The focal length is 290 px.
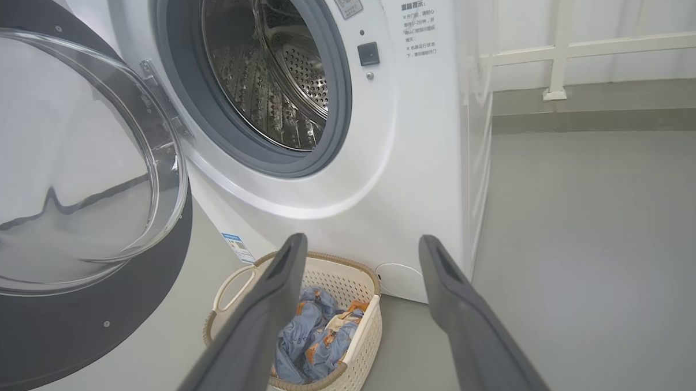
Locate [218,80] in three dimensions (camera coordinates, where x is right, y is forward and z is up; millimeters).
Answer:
(-251, 567, 222)

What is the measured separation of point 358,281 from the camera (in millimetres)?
536

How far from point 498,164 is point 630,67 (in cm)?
64.9

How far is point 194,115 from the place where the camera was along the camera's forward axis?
0.529 metres

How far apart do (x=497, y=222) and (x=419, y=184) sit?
43.8 cm

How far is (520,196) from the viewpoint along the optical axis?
2.511 ft

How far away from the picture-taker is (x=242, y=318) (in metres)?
0.071

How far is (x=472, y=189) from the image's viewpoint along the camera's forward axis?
17.16 inches

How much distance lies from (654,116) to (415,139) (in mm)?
995

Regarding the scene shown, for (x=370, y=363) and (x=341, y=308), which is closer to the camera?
(x=370, y=363)

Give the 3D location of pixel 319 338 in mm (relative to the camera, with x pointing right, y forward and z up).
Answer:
(-51, 473, -249)

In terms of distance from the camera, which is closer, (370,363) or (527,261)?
(370,363)

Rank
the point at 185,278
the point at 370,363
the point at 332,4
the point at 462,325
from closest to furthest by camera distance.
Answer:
the point at 462,325 < the point at 332,4 < the point at 370,363 < the point at 185,278

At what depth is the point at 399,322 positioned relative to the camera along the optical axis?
0.551 metres

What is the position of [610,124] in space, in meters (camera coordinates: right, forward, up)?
(0.850, 0.890, 0.234)

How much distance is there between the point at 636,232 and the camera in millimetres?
572

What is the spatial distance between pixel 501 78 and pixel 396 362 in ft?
3.819

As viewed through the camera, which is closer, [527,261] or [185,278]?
[527,261]

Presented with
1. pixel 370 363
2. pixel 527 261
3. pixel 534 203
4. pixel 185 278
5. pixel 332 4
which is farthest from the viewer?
pixel 185 278

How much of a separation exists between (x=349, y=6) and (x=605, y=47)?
1071 mm

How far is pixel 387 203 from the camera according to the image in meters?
0.425

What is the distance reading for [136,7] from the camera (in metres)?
0.439

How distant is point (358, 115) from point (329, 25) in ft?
0.349
